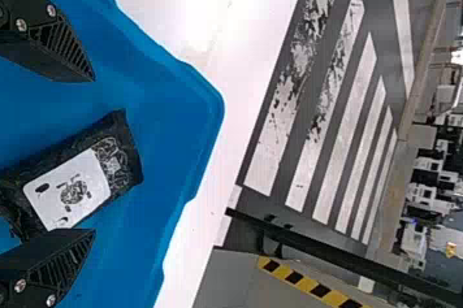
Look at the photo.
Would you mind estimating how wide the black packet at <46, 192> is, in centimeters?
Roughly 7.2 centimeters.
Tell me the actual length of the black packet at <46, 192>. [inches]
Roughly 5.2 inches.
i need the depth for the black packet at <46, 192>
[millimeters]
About 232 millimeters.
